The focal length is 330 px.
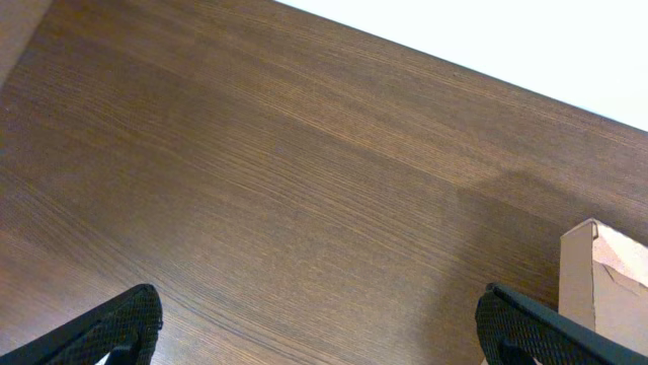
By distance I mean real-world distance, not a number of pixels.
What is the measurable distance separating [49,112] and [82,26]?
0.433 feet

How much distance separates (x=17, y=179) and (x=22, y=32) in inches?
8.32

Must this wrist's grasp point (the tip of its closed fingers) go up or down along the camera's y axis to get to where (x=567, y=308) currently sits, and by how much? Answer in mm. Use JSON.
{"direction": "down", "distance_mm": 76}

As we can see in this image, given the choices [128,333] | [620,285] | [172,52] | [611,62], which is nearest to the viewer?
[128,333]

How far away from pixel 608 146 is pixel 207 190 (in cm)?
50.4

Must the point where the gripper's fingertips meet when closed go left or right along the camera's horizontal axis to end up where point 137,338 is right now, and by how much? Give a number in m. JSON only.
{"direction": "left", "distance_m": 0.047}

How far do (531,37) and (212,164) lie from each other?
39.3 centimetres

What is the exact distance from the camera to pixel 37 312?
404 millimetres

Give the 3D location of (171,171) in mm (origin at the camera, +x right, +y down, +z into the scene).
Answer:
(-200, -15, 425)

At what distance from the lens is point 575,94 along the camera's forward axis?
39.6 cm

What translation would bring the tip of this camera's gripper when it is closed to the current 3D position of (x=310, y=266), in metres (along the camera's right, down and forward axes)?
(-0.018, 0.066, 0.302)

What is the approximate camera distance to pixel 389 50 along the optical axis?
0.438 metres

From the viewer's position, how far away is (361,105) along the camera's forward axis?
0.427 metres

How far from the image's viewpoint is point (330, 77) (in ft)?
1.430

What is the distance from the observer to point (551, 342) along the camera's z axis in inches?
2.60

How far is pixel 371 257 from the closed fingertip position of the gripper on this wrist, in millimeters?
310

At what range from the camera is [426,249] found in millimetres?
394

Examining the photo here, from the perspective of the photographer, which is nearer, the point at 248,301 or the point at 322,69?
the point at 248,301

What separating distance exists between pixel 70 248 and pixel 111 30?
0.306 meters

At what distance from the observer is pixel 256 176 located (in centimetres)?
41.9

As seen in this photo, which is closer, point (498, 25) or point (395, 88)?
point (498, 25)

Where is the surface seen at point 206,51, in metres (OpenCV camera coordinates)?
(-0.166, -0.182, 0.451)

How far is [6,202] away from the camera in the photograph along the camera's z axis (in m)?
0.429

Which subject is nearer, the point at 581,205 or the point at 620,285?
the point at 620,285

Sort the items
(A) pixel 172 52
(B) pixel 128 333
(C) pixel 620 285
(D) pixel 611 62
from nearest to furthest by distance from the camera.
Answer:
1. (B) pixel 128 333
2. (D) pixel 611 62
3. (C) pixel 620 285
4. (A) pixel 172 52

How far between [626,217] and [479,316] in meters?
0.429

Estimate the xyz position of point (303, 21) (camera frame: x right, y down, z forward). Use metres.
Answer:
(-0.032, -0.222, 0.451)
